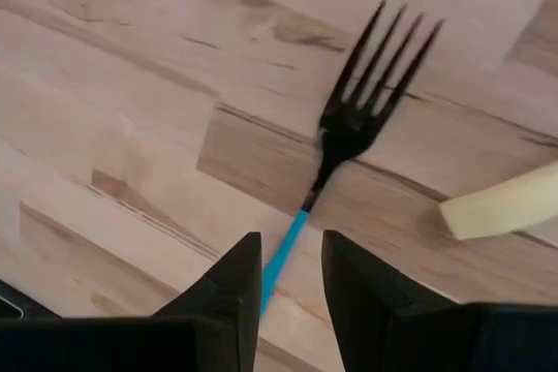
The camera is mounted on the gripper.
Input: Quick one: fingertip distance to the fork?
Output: The gap between the jaw tips and the fork is about 6.6 centimetres.
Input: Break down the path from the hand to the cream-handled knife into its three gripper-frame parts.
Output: Seen from the gripper's frame, the fingertips reach the cream-handled knife by moving 9.1 centimetres to the right, 0.6 centimetres up and 2.5 centimetres forward.
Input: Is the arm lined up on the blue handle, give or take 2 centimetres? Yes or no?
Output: No.
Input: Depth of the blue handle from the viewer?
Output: The distance between the lens and the blue handle is 18.2 centimetres.
